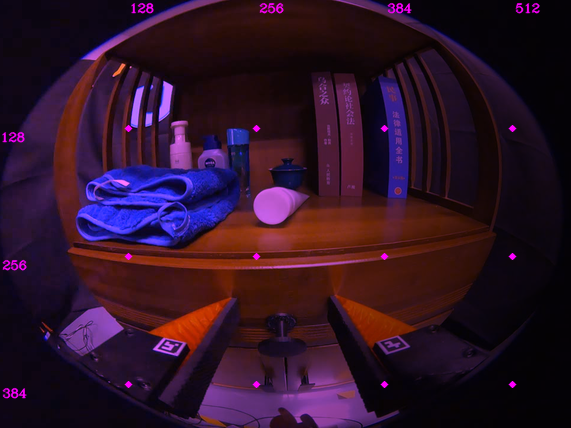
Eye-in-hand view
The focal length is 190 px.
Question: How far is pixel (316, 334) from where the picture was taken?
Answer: 13.5 cm

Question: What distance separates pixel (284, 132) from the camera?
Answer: 43.4 cm

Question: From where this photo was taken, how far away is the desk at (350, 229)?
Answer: 17.2 cm

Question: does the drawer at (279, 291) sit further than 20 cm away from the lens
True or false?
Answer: false

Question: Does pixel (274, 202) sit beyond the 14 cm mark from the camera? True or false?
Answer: true

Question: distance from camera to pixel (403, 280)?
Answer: 13.0 cm

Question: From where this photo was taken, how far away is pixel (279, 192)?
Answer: 18.0 cm

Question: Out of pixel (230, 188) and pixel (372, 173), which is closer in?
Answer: pixel (230, 188)

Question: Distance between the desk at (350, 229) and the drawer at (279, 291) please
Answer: 9.2 cm

